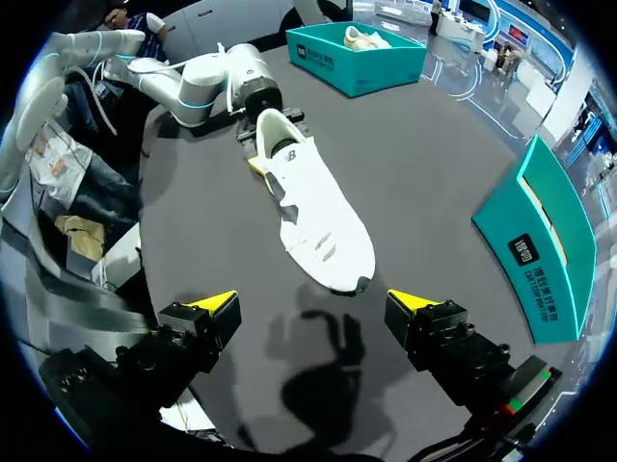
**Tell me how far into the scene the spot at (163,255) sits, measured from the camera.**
Estimated at 33 centimeters.

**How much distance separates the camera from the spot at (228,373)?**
Approximately 24 centimeters.

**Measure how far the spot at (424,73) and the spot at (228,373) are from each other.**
Just about 101 centimeters.

